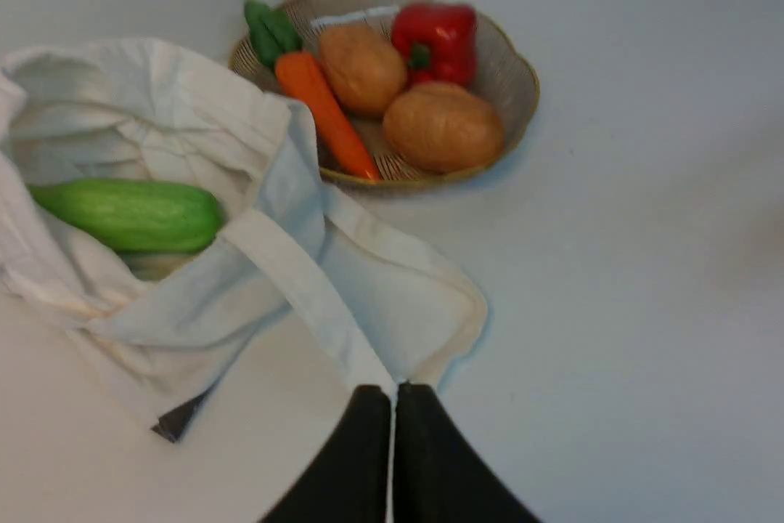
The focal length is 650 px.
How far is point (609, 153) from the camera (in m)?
0.586
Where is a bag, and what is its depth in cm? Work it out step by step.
Pixel: (115, 107)
Opposite edges: (116, 396), (293, 101)
Span in pixels = sqrt((293 - 116)^2 + (396 - 101)^2) = 344 px
Physical span: about 20.9 cm
Depth = focal length * physical span / span in pixels = 650 * 20.9 / 344 = 39.5 cm
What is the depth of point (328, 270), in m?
0.449
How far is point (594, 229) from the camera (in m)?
0.517
